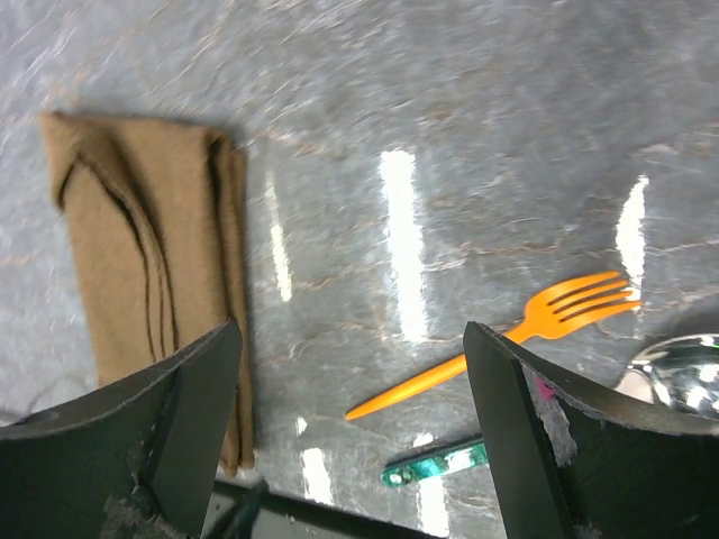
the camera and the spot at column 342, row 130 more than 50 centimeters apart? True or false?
false

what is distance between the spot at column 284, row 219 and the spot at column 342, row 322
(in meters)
They're about 0.07 meters apart.

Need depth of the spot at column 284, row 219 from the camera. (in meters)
It's about 0.26 meters away.

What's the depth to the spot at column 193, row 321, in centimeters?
About 31 centimeters.

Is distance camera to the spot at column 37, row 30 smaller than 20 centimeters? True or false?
false

